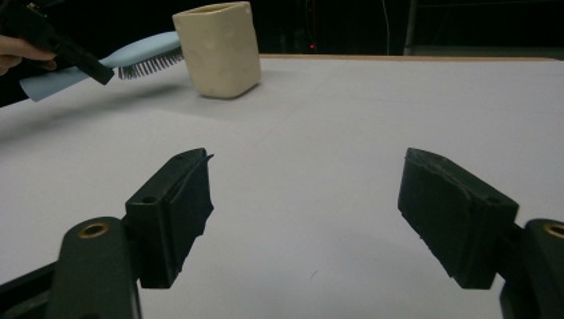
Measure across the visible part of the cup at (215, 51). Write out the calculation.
Actual size ≈ 9.3 cm
Endpoints: (185, 57), (256, 45)
Size in the image = √((256 - 185)² + (57 - 45)²) = 72 px
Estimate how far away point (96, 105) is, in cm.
43.9
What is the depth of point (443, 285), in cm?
14.3
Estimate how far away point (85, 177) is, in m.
0.27
